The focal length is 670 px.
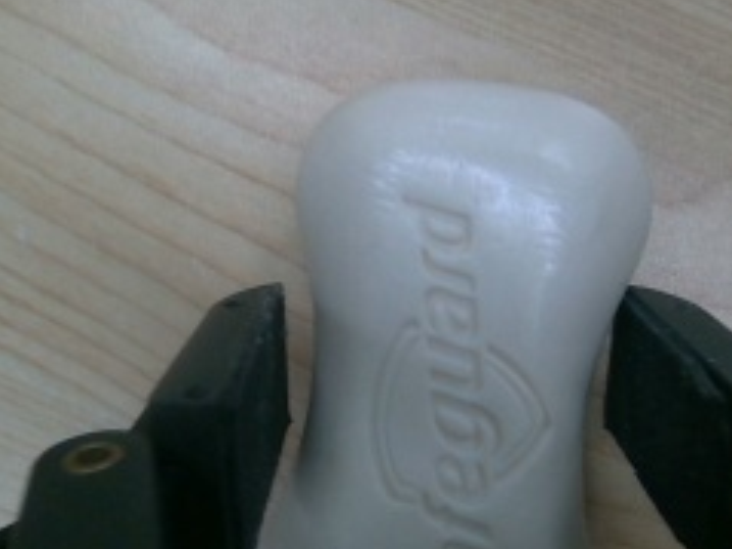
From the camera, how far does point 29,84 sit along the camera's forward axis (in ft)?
0.410

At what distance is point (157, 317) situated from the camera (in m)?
0.119

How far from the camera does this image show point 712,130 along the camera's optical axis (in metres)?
0.112

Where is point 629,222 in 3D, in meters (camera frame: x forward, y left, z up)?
(0.082, -0.033, 0.007)

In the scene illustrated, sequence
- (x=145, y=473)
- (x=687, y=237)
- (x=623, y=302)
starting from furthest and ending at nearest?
(x=687, y=237) > (x=623, y=302) > (x=145, y=473)

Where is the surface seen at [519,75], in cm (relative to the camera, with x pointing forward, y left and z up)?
(11.6, -2.7, 3.5)

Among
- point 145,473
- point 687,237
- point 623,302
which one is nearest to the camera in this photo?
point 145,473

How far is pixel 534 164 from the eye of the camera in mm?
79

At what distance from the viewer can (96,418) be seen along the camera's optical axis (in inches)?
4.69

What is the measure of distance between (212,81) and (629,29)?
0.242 feet

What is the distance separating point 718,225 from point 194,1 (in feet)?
0.328

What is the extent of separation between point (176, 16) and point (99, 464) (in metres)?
0.087

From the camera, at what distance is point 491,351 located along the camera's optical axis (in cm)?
7.8

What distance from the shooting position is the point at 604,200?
0.263 ft

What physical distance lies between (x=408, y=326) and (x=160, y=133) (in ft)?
0.221

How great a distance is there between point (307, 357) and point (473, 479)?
0.033 meters

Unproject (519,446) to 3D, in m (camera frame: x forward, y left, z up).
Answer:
(0.077, -0.018, -0.020)

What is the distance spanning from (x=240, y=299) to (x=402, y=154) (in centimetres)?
3.0

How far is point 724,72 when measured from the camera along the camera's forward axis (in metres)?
0.112

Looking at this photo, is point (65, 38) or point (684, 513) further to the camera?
point (65, 38)

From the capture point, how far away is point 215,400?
6.8 centimetres

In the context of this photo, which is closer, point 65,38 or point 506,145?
point 506,145

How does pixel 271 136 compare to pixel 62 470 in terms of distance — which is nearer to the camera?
pixel 62 470
